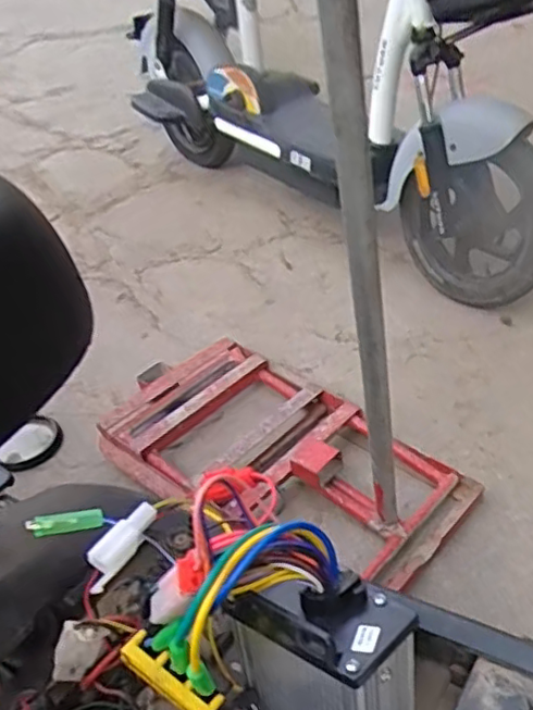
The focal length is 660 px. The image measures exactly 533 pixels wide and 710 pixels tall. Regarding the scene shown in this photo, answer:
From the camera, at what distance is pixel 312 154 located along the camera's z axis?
1429 millimetres

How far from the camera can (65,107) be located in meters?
2.534

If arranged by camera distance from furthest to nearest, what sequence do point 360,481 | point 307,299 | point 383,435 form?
point 307,299 > point 360,481 > point 383,435

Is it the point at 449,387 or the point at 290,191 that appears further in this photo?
the point at 290,191

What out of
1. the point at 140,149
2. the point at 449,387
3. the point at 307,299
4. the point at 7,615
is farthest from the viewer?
the point at 140,149

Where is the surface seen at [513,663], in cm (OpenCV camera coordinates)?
(11.2, 14.1, 27.2)

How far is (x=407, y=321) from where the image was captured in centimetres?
137.4

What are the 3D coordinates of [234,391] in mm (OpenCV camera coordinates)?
(-54, 73, 1241)

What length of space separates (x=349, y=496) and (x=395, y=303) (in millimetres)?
535

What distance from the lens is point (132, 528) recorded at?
0.260m

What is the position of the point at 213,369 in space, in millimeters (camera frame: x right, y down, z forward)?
(-92, 32, 1272)

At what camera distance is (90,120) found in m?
2.531

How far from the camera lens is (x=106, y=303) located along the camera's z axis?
1.537 meters

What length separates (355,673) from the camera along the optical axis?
21.7cm

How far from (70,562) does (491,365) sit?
1.034 meters

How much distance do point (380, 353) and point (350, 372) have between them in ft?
1.671

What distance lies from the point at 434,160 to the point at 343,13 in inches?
30.94

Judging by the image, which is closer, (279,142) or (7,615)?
(7,615)

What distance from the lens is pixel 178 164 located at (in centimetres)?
204.2

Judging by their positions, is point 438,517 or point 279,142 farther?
point 279,142

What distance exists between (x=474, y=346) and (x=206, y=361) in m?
0.528

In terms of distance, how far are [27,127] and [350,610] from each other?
2244 millimetres

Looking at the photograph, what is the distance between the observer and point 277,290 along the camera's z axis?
1.528 metres
